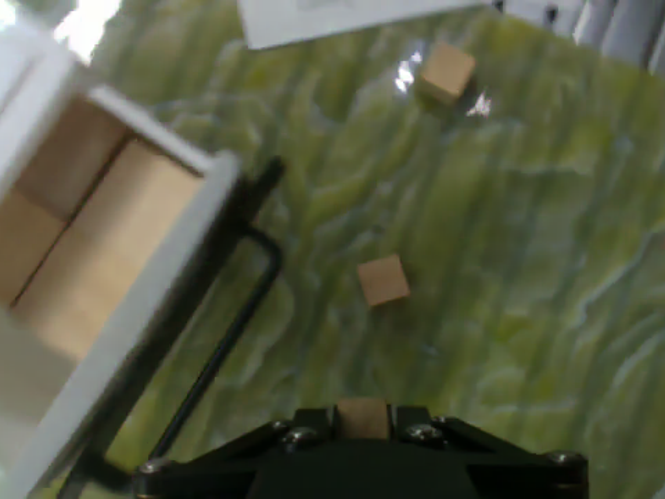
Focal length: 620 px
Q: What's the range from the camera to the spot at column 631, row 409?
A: 43.3 cm
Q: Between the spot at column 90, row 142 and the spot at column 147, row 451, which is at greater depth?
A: the spot at column 147, row 451
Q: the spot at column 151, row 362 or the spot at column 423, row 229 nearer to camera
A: the spot at column 151, row 362
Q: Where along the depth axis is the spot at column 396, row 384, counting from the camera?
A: 44.2 cm
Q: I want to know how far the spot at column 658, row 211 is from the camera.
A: 44.2 cm
